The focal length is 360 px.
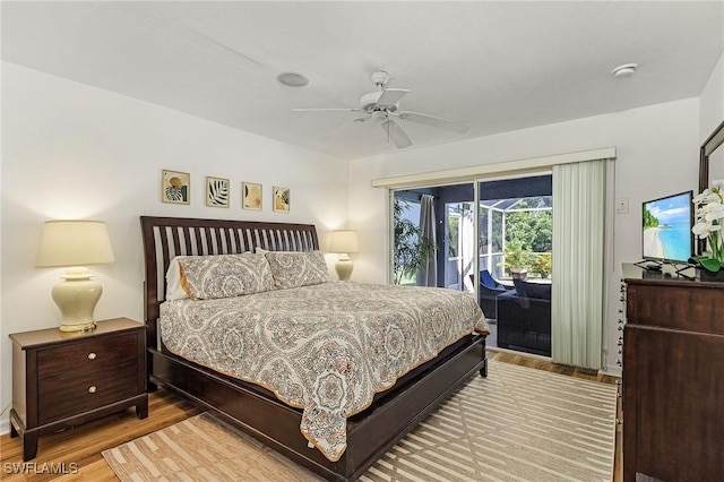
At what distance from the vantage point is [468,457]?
7.36 ft

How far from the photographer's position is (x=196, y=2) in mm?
1945

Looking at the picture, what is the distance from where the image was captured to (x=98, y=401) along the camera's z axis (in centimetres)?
253

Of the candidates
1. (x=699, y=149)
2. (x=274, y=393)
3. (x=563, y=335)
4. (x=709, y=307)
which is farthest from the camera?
(x=563, y=335)

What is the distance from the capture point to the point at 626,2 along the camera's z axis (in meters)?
1.94

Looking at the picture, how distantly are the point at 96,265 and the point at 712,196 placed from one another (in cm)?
419

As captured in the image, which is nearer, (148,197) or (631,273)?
(631,273)

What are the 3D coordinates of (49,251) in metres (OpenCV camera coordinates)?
(-2.15, 0.07, 2.48)

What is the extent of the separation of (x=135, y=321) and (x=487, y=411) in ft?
9.54

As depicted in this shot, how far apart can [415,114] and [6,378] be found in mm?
3524

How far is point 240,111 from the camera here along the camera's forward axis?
3582 mm

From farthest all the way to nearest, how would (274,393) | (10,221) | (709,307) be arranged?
1. (10,221)
2. (274,393)
3. (709,307)

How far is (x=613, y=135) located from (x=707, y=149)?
88cm

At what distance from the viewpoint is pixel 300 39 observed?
7.49ft

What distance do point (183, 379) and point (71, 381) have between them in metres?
0.69

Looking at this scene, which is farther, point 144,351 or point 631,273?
point 144,351

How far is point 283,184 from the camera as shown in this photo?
4680 mm

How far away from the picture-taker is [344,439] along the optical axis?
1.80m

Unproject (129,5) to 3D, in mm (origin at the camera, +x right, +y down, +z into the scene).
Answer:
(-1265, -1283, 1968)

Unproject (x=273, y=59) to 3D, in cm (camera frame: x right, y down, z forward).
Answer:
(-62, -128, 254)

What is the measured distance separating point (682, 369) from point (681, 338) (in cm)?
15

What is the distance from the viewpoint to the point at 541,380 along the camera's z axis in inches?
136

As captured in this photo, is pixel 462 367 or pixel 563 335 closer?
pixel 462 367
